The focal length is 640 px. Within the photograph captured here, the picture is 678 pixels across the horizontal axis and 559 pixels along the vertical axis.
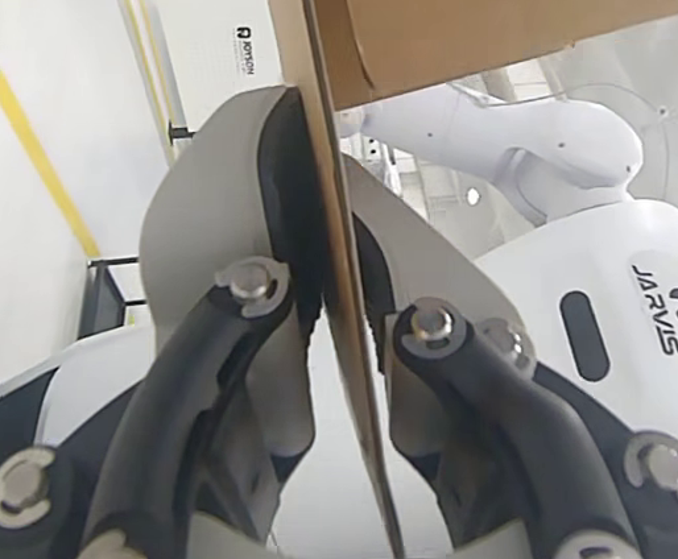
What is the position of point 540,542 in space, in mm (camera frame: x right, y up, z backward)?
(20, -26, -68)

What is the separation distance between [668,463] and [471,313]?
32 mm

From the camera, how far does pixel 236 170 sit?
11.1 centimetres

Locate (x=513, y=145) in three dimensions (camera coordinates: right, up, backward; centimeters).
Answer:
(18.3, 13.8, -64.4)

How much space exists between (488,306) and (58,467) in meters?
0.06

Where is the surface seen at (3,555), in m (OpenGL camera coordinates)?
(-0.035, -0.029, -0.073)

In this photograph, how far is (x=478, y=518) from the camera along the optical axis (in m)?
0.09

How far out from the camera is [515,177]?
0.67 m

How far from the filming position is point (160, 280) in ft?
0.35

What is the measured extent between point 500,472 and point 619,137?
62.5 cm

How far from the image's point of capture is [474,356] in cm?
8.7

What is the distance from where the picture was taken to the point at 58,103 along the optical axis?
91.31 inches

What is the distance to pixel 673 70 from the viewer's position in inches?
191.87

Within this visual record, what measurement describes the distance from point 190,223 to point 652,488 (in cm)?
7.8

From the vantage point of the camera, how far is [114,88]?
120.76 inches

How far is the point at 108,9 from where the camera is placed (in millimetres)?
3029
